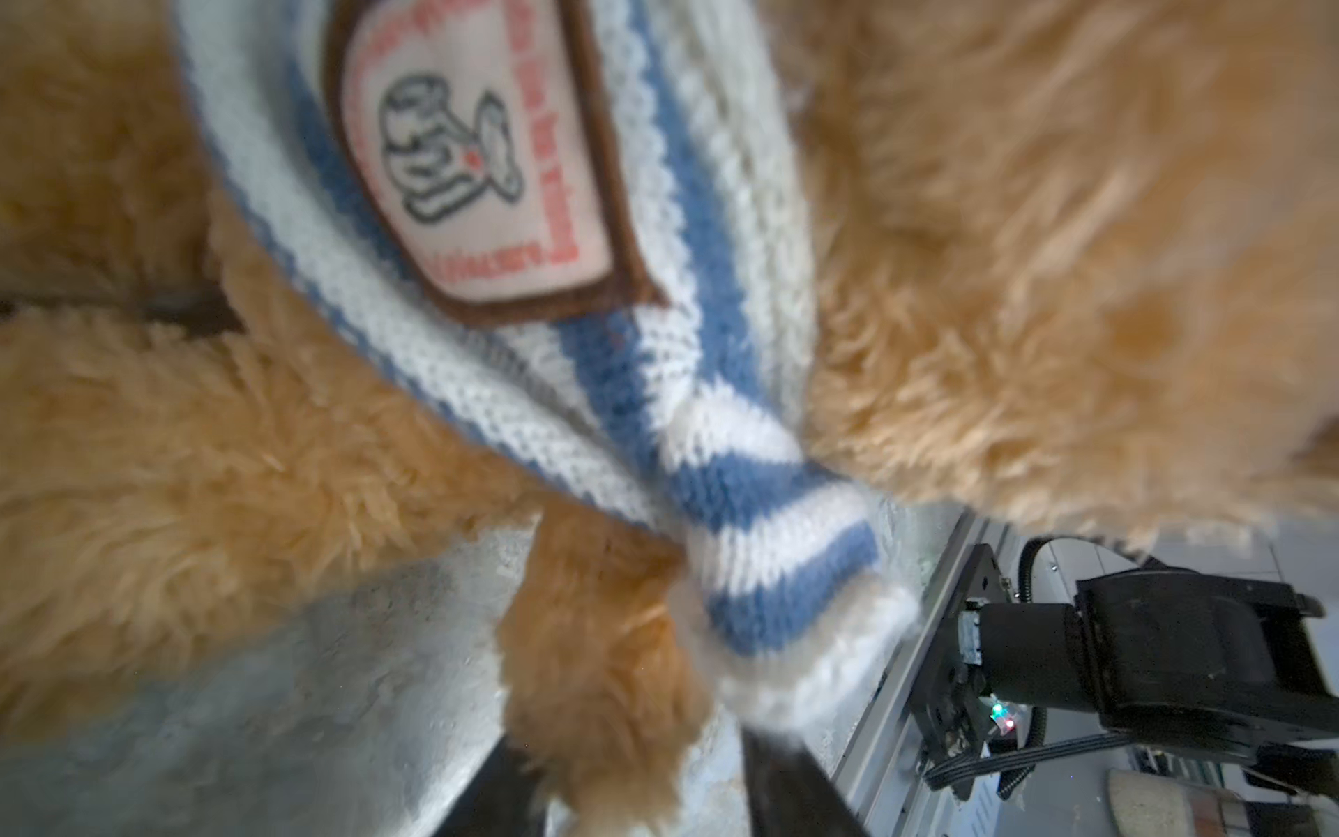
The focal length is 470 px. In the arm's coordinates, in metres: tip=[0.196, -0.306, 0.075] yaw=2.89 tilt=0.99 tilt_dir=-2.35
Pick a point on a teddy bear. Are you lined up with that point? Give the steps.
Teddy bear: pixel (1071, 169)
Where the gripper would land if it went straight down: (505, 685)
Error right in the picture: about -0.010 m (measured in the arm's xy plane; from this camera angle, the point appears right of the landing spot)
Error up in the picture: about 0.055 m
Picture right, in the arm's axes = (cos(yaw), sin(yaw)) = (cos(2.89), sin(2.89)) = (-0.969, 0.249)
Picture up, in the arm's axes = (-sin(yaw), cos(yaw)) = (-0.249, -0.969)
Move = error right * picture right + error up * picture up = -0.010 * (-0.969, 0.249) + 0.055 * (-0.249, -0.969) = (-0.004, -0.056) m
Goal = tip + move = (0.196, -0.306) + (-0.004, -0.056) = (0.192, -0.362) m
Distance to move = sqrt((-0.004)^2 + (-0.056)^2) = 0.056 m
Lined up (within 0.02 m)? 0.056 >= 0.02, so no
